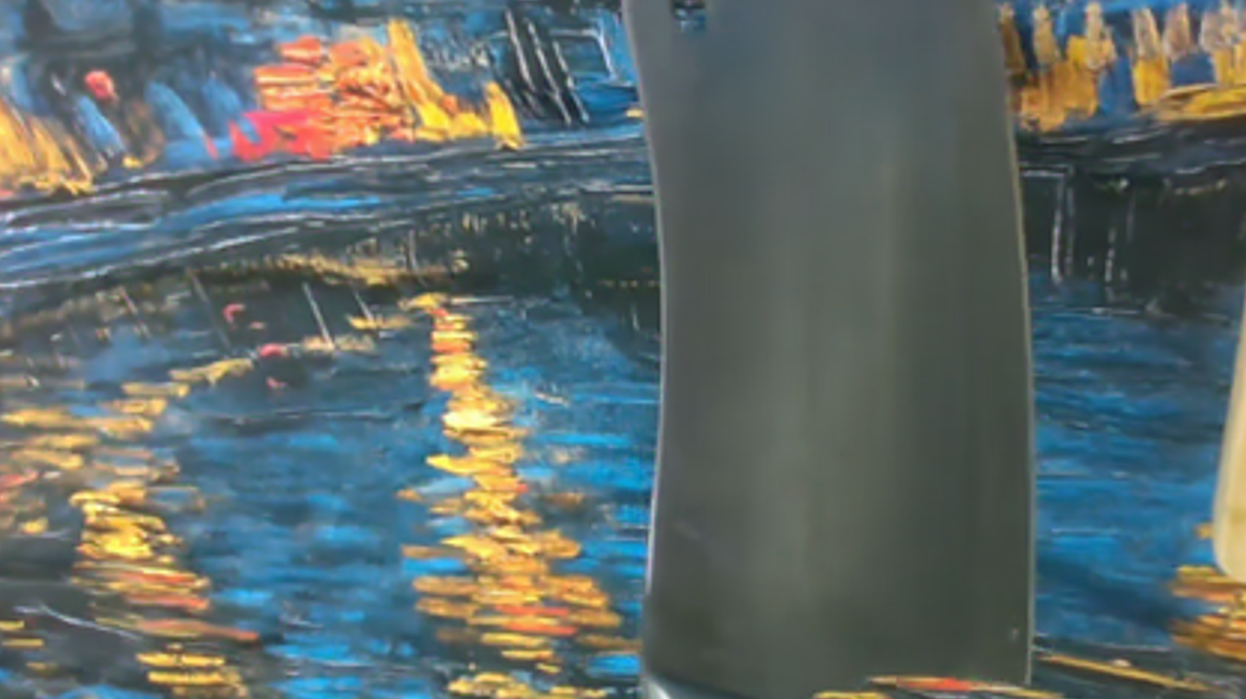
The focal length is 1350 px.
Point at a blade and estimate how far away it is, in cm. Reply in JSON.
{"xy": [799, 61], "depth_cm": 32.6}
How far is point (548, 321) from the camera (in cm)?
40.2
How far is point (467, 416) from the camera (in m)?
0.431
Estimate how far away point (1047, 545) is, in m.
0.435
